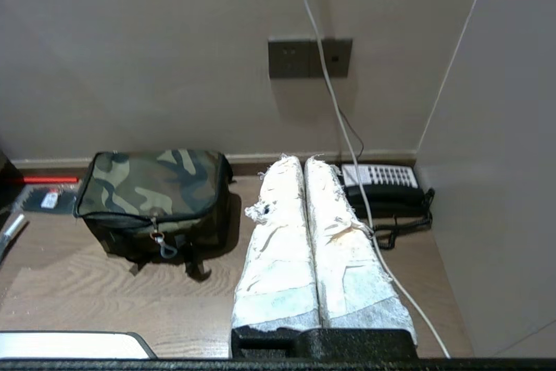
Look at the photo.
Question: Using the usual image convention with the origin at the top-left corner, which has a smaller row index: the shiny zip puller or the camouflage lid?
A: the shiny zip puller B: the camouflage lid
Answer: B

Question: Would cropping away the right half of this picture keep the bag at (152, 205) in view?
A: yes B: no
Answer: A

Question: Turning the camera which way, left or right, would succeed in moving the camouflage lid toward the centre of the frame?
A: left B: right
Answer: A

